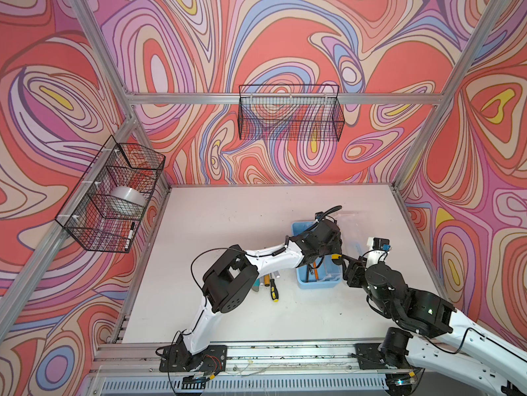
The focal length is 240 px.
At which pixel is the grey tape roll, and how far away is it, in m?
(128, 202), 0.712 m
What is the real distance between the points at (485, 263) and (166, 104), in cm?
124.5
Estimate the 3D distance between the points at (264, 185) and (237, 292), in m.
0.82
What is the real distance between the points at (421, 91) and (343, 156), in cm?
38.5
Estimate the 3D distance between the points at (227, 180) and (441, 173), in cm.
93.8
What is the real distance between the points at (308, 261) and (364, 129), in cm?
68.9
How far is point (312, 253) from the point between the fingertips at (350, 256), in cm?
12.9
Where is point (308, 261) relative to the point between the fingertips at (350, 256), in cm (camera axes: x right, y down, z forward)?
-13.4, 0.7, -4.0
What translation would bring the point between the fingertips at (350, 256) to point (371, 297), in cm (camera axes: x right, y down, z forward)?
0.2, 6.9, -14.5
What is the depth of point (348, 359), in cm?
76.4
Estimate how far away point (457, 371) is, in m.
0.55
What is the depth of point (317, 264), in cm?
80.0
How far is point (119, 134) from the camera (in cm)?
87.9
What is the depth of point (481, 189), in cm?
76.5
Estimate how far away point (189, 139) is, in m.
1.08
